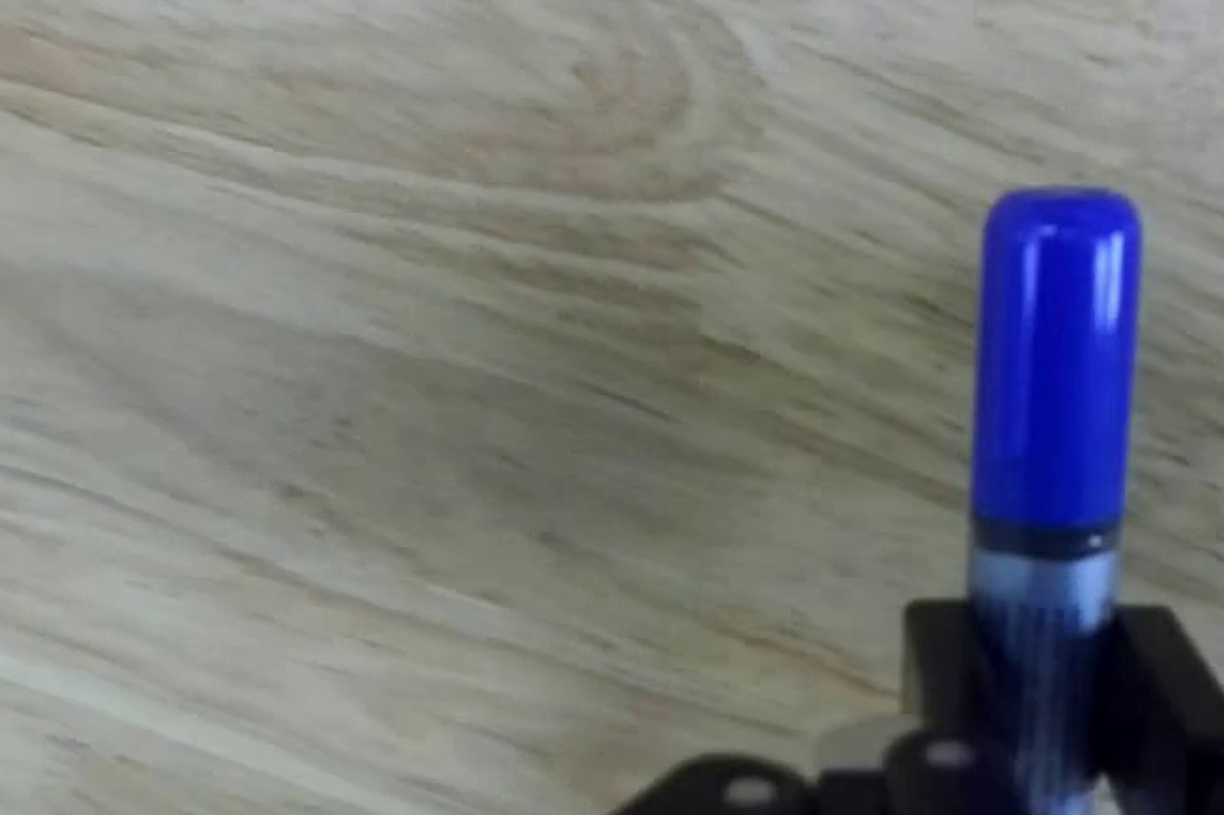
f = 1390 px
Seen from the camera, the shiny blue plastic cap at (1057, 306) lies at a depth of 15.4 centimeters.
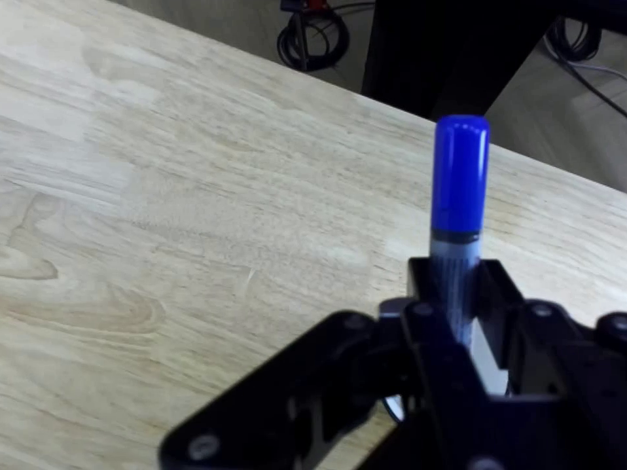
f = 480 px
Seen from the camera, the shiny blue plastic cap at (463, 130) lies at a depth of 15.3 centimeters.
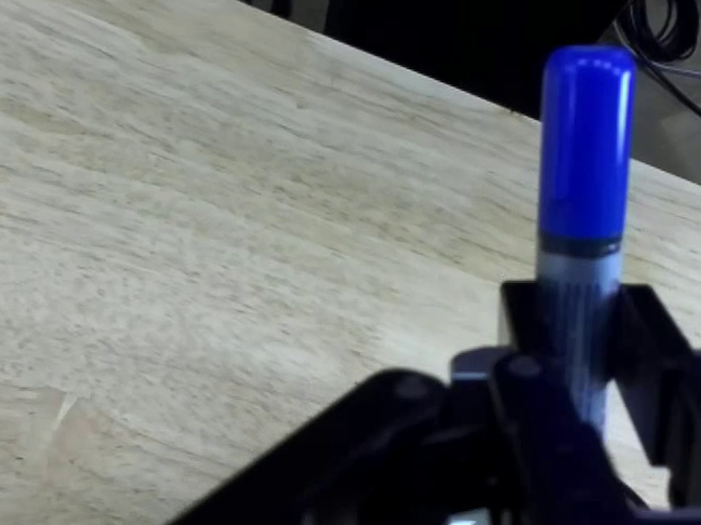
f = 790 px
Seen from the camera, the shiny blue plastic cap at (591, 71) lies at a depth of 15.3 centimeters.
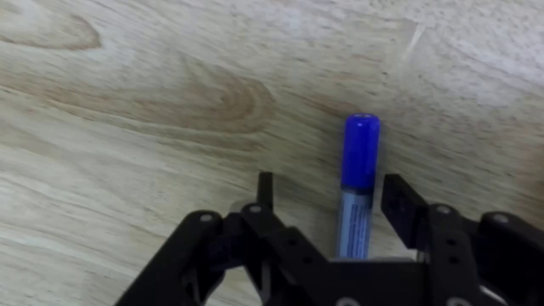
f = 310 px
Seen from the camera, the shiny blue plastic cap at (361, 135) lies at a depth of 15.2 centimeters.
